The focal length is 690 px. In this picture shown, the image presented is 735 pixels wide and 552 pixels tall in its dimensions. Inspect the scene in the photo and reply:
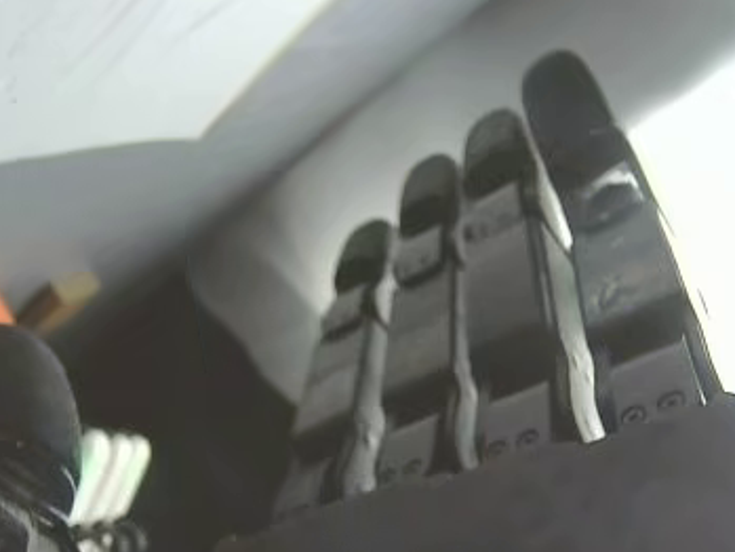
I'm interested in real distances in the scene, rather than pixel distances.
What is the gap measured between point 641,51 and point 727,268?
0.130 m

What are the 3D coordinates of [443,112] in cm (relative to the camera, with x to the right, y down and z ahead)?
(4.5, -9.5, 42.8)

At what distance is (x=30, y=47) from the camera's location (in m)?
0.195

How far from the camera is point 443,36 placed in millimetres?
416

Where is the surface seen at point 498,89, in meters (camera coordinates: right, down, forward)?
(0.074, -0.104, 0.411)

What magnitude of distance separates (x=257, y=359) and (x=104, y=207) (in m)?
0.256

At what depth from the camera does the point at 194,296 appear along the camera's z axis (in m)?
0.608

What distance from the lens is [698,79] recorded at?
361 millimetres

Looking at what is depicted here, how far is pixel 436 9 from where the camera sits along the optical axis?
0.367 metres

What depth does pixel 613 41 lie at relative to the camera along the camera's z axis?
37.5cm

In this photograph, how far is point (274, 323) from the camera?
0.535m

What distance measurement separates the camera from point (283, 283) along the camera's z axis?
506 millimetres

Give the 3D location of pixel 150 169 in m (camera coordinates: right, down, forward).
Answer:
(-0.102, -0.049, 0.335)

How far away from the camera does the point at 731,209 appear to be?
0.383 m
